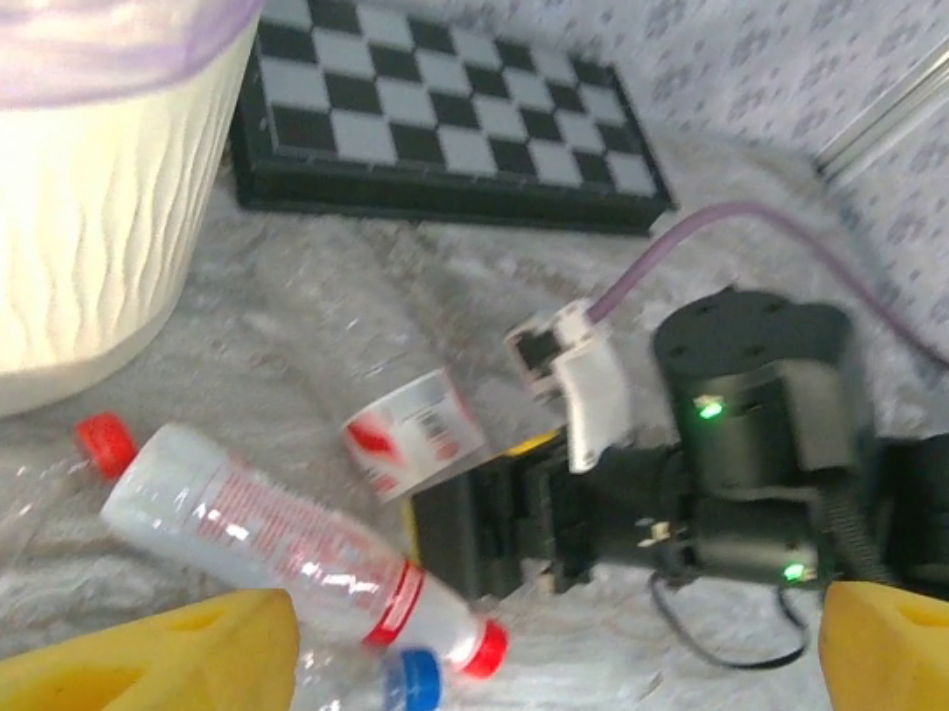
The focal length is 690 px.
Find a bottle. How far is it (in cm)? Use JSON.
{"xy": [189, 503], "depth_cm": 29.6}
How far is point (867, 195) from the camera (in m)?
0.896
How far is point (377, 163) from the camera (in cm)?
46.4
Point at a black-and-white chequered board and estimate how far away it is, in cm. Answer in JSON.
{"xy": [380, 111], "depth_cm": 48.9}
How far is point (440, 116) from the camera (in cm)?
51.6
